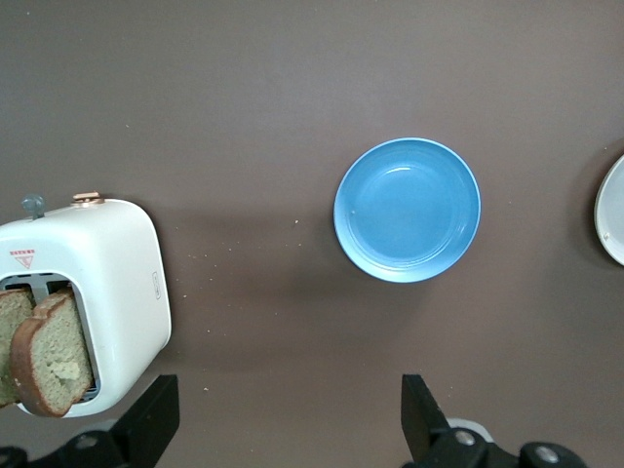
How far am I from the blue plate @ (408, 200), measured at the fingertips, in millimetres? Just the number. 399
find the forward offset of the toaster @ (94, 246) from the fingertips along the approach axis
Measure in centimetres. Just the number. 22.3
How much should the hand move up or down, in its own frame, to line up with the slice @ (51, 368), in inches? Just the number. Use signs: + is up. -2.9
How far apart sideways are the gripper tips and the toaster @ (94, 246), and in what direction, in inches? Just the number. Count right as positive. -8.5
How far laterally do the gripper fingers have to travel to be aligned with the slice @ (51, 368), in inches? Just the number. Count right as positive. -9.3
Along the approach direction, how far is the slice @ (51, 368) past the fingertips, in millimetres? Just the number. 178
